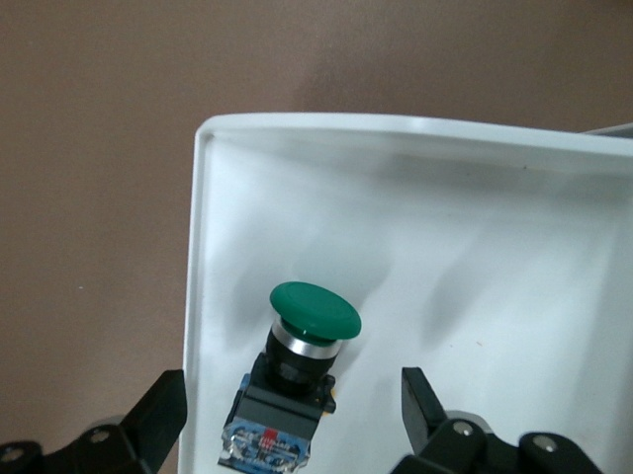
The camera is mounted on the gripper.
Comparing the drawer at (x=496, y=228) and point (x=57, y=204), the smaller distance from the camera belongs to the drawer at (x=496, y=228).
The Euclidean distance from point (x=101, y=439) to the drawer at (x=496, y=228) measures 179 mm.
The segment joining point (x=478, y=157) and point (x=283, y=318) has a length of 113 mm.
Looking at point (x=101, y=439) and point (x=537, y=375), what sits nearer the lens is point (x=101, y=439).
